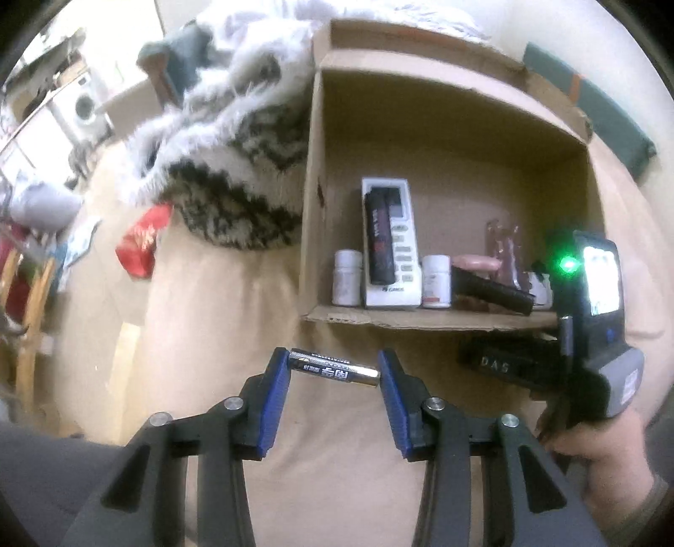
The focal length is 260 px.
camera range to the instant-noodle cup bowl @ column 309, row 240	No instant-noodle cup bowl in view
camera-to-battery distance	11.2 cm
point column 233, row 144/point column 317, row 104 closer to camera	Point column 317, row 104
